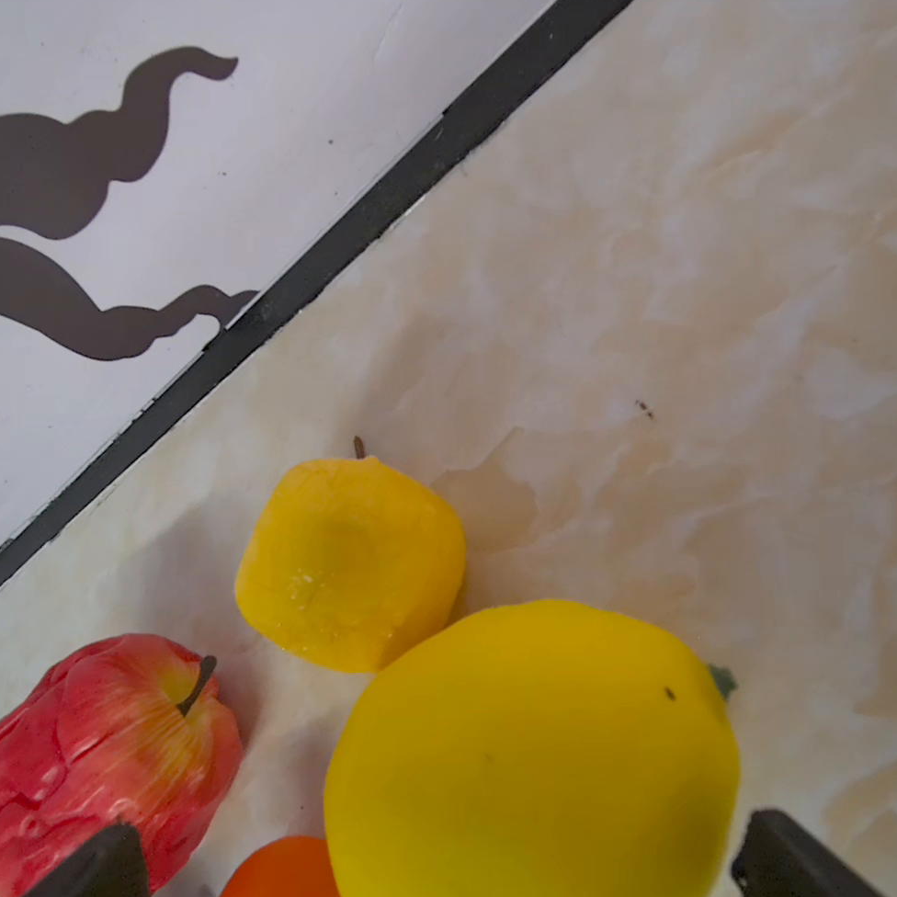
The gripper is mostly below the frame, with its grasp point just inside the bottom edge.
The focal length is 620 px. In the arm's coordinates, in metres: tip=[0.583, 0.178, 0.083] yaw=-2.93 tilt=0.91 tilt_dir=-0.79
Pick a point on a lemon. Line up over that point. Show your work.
Lemon: pixel (528, 812)
Where the gripper would land: (473, 845)
Gap right in the picture ~ 0.010 m
Gap up in the picture ~ 0.006 m
Picture right, in the arm's axes = (cos(yaw), sin(yaw)) = (cos(-2.93), sin(-2.93)) = (-0.978, -0.210)
Picture up, in the arm's axes = (-sin(yaw), cos(yaw)) = (0.210, -0.978)
Move = gap right * picture right + gap up * picture up = 0.010 * (-0.978, -0.210) + 0.006 * (0.210, -0.978) = (-0.009, -0.008) m
Goal = tip + move = (0.583, 0.178) + (-0.009, -0.008) = (0.574, 0.170) m
Length of the move = sqrt((-0.009)**2 + (-0.008)**2) = 0.012 m
Lined up already (within 0.02 m)? 0.012 < 0.02, so yes
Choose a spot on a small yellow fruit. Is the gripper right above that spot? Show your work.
Small yellow fruit: pixel (346, 564)
Where the gripper would land: (473, 845)
Gap right in the picture ~ -0.037 m
Gap up in the picture ~ 0.048 m
Picture right, in the arm's axes = (cos(yaw), sin(yaw)) = (cos(-2.93), sin(-2.93)) = (-0.978, -0.210)
Picture up, in the arm's axes = (-sin(yaw), cos(yaw)) = (0.210, -0.978)
Move = gap right * picture right + gap up * picture up = -0.037 * (-0.978, -0.210) + 0.048 * (0.210, -0.978) = (0.046, -0.039) m
Goal = tip + move = (0.583, 0.178) + (0.046, -0.039) = (0.629, 0.139) m
Length of the move = sqrt(0.046**2 + (-0.039)**2) = 0.060 m
Lined up (within 0.02 m)? 0.060 >= 0.02, so no
